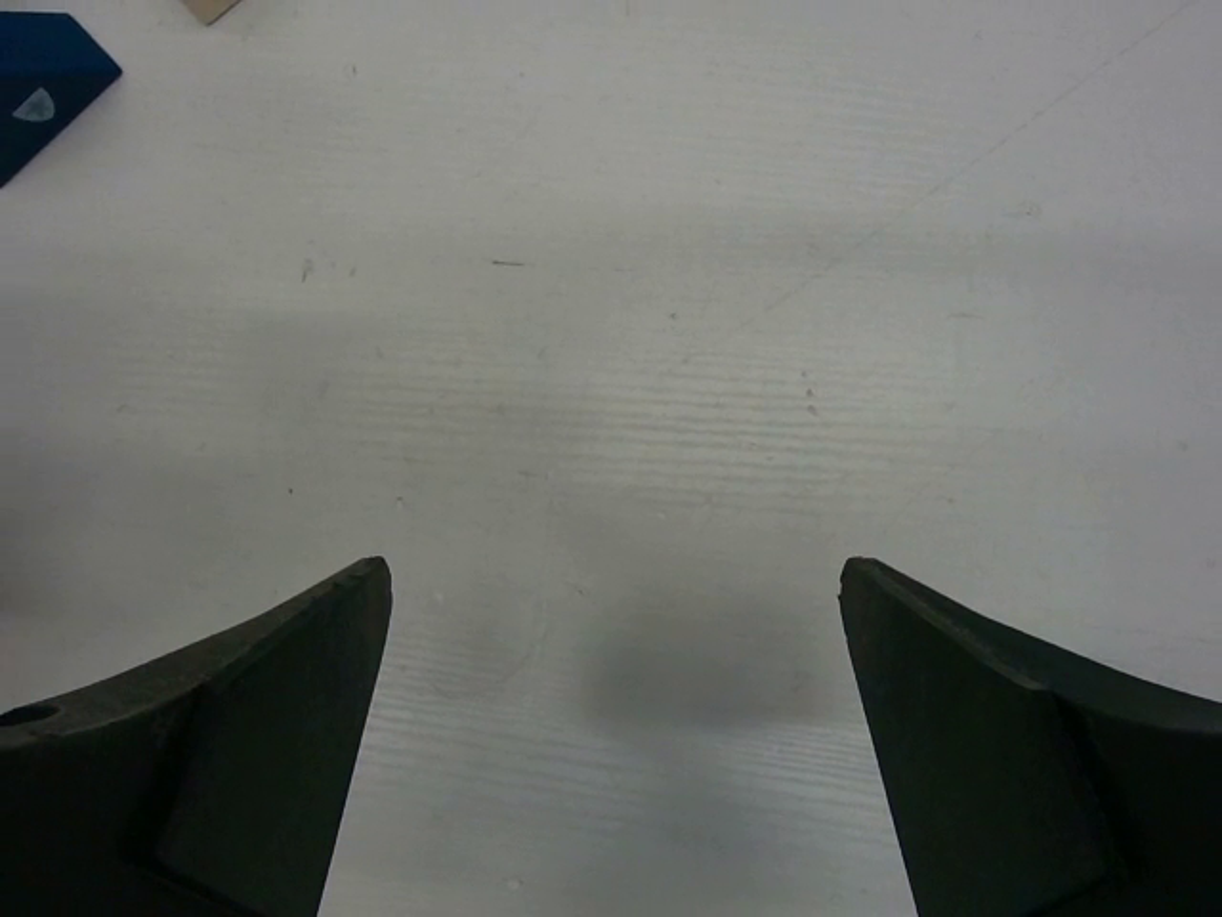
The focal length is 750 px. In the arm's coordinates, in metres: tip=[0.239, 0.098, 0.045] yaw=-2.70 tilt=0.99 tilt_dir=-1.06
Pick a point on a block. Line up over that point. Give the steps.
Block: pixel (52, 67)
Where the gripper would land: (644, 558)
Offset right in the picture ≈ -0.179 m
Offset up in the picture ≈ 0.148 m
Picture right, in the arm's axes = (cos(yaw), sin(yaw)) = (cos(-2.70), sin(-2.70)) = (-0.904, -0.427)
Picture up, in the arm's axes = (-sin(yaw), cos(yaw)) = (0.427, -0.904)
Move = offset right × picture right + offset up × picture up = -0.179 × (-0.904, -0.427) + 0.148 × (0.427, -0.904) = (0.225, -0.057) m
Target = tip + move = (0.239, 0.098) + (0.225, -0.057) = (0.464, 0.041) m
Distance to move = √(0.225² + (-0.057)²) = 0.232 m
Lined up to begin with (within 0.02 m)? 0.232 ≥ 0.02, so no
